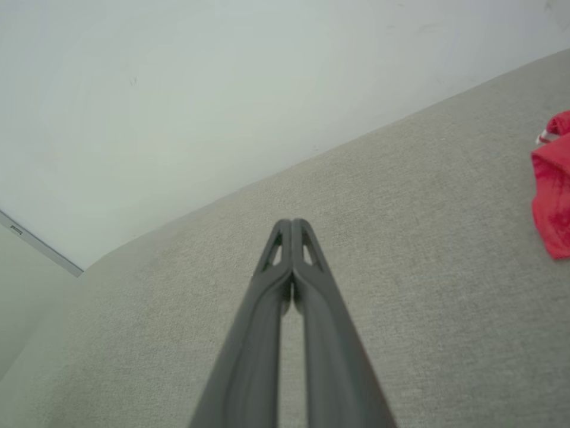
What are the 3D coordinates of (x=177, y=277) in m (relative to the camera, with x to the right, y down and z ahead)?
(-0.147, 0.088, 0.401)

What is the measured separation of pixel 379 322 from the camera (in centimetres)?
20.9

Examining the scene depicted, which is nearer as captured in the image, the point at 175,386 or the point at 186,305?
the point at 175,386

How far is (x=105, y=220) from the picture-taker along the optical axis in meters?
0.885

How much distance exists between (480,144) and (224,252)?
31.8 centimetres

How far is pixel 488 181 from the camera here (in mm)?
249

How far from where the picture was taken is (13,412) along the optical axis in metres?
0.381

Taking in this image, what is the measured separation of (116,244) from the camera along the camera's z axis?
952mm

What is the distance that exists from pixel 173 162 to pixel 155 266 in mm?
335

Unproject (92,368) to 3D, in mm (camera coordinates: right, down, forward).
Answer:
(-235, 189, 350)

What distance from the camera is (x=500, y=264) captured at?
0.195m

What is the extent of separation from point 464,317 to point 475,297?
0.053 feet

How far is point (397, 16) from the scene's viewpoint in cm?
48.4

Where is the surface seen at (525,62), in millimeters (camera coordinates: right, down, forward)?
(434, -274, 496)

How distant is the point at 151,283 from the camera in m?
0.428

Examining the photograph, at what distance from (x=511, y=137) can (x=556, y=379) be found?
0.734 ft

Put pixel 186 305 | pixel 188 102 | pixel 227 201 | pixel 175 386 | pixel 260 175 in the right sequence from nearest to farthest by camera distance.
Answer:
pixel 175 386 → pixel 186 305 → pixel 227 201 → pixel 188 102 → pixel 260 175

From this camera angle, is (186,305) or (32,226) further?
(32,226)

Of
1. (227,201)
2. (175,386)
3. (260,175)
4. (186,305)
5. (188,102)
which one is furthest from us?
(260,175)

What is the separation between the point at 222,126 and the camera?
644mm

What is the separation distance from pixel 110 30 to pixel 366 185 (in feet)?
1.928

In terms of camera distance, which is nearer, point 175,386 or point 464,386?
point 464,386

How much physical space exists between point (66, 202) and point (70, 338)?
1.873ft
